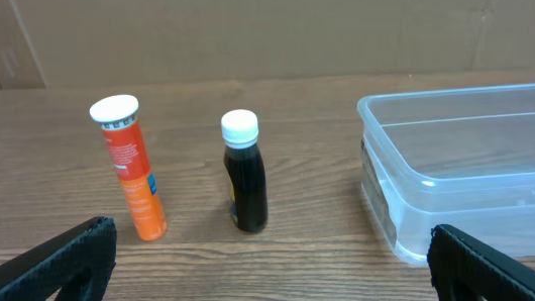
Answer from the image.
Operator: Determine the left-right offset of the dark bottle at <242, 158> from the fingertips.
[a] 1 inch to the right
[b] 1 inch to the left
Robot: [b] 1 inch to the left
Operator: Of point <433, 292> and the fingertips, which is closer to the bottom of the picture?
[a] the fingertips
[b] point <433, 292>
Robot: [b] point <433, 292>
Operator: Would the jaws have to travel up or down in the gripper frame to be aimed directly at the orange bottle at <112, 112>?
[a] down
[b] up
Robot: [a] down
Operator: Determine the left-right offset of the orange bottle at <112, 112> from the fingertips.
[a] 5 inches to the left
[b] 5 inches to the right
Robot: [a] 5 inches to the left
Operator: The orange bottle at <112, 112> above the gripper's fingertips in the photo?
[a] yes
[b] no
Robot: [a] yes
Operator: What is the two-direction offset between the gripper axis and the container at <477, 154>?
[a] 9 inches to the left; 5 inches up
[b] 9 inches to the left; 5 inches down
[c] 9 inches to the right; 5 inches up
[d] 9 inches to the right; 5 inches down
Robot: [d] 9 inches to the right; 5 inches down
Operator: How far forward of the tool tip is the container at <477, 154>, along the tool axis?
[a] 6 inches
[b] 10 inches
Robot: [b] 10 inches
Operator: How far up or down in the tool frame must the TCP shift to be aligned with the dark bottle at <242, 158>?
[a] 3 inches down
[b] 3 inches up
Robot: [a] 3 inches down
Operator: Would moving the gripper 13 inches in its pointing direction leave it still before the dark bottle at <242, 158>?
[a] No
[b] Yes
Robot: [a] No
